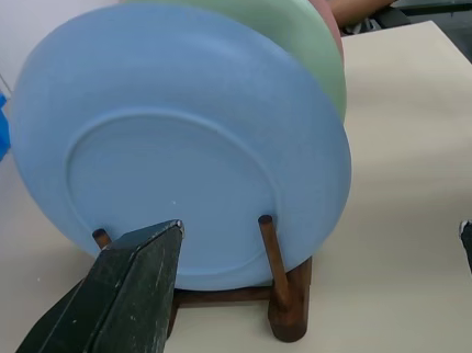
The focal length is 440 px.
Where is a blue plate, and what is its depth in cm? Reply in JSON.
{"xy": [177, 148], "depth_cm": 20.5}
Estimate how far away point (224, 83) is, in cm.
18.7
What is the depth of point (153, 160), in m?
0.211
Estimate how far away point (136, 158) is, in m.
0.211
